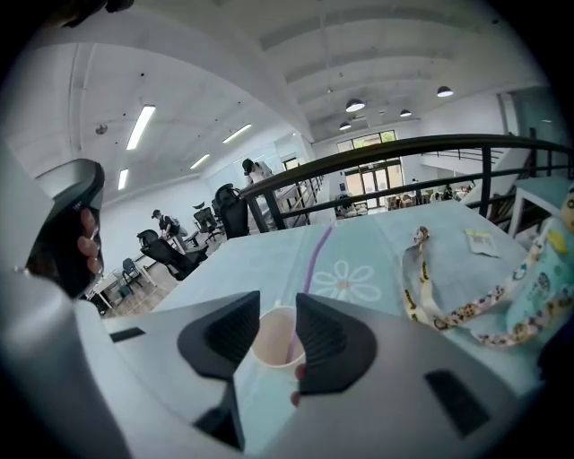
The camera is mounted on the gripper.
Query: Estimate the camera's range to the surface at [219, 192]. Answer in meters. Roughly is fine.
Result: about 1.0 meters
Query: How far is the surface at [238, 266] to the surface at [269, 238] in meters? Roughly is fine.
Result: about 0.2 meters
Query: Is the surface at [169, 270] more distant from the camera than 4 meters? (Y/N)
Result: N
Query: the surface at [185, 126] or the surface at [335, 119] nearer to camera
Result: the surface at [185, 126]
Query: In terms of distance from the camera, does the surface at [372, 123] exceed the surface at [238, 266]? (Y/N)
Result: Y
